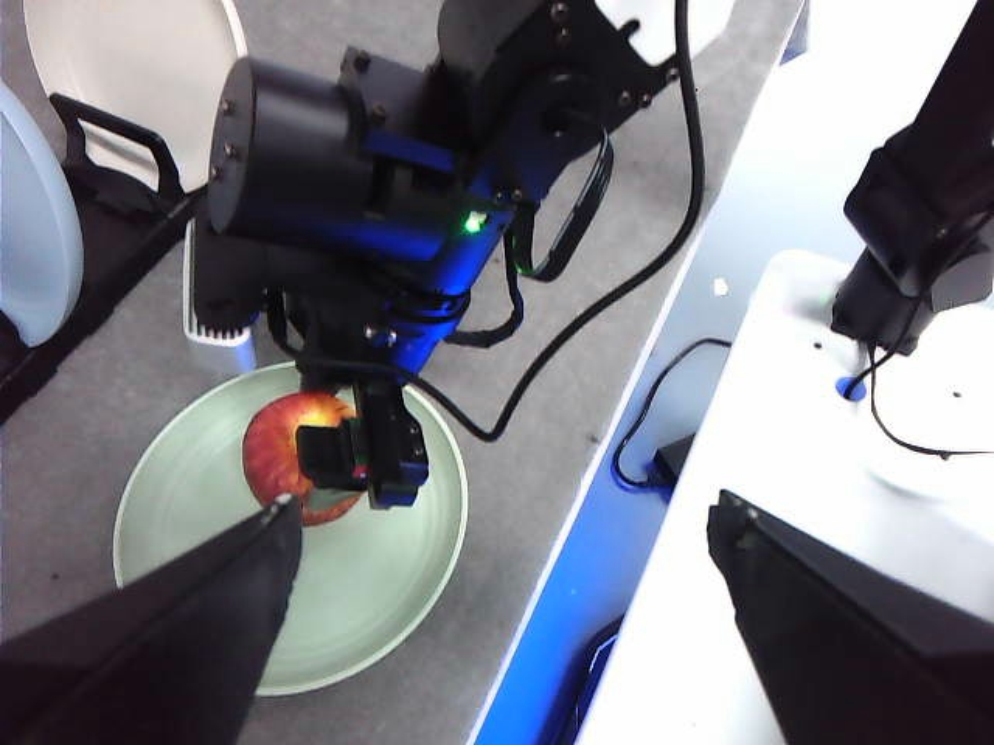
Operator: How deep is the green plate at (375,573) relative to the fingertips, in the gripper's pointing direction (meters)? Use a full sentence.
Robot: The axial distance from the jaws to the green plate at (375,573) is 0.227 m.
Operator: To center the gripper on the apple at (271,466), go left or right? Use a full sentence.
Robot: To reach the apple at (271,466), the hand has to go left.
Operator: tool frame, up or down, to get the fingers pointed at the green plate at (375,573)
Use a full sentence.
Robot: In the gripper's own frame, pointing straight at the green plate at (375,573) requires the gripper to move down.
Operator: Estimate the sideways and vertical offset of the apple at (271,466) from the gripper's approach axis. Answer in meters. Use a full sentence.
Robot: To line the gripper up with the apple at (271,466) in its own frame, it should move 0.108 m left and 0.081 m down.
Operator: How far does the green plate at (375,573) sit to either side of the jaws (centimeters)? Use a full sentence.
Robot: The left/right displacement of the green plate at (375,573) relative to the tool tip is 7.7 cm left.
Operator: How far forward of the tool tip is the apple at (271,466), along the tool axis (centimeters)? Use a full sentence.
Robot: The forward distance from the fingertips along the approach axis to the apple at (271,466) is 17.3 cm.
